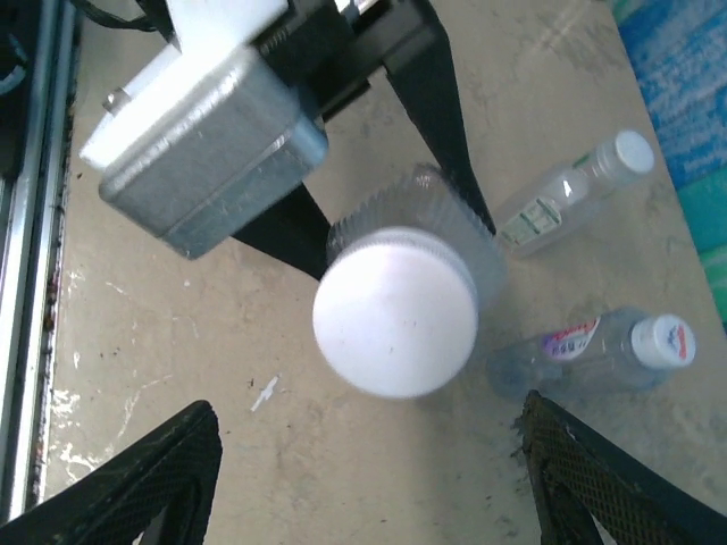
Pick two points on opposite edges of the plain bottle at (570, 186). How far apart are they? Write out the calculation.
Physical size ≈ 5.6 cm
Endpoints: (557, 165), (591, 218)
Size in pixels = sqrt((591 - 557)^2 + (218 - 165)^2) = 63 px
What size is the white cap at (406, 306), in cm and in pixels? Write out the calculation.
Physical size ≈ 4.1 cm
Endpoints: (339, 374), (458, 255)
Size in pixels = sqrt((458 - 339)^2 + (374 - 255)^2) = 168 px
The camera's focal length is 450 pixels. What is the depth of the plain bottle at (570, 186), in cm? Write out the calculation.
Depth = focal length * physical size / size in pixels = 450 * 5.6 / 63 = 40.0 cm
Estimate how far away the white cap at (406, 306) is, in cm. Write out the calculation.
Depth = focal length * physical size / size in pixels = 450 * 4.1 / 168 = 11.0 cm
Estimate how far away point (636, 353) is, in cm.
27.5
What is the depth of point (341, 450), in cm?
36.3
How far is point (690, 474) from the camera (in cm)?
45.9
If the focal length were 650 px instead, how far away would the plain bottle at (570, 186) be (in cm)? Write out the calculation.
Depth = focal length * physical size / size in pixels = 650 * 5.6 / 63 = 57.8 cm
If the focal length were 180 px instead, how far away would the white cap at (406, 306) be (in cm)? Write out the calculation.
Depth = focal length * physical size / size in pixels = 180 * 4.1 / 168 = 4.4 cm
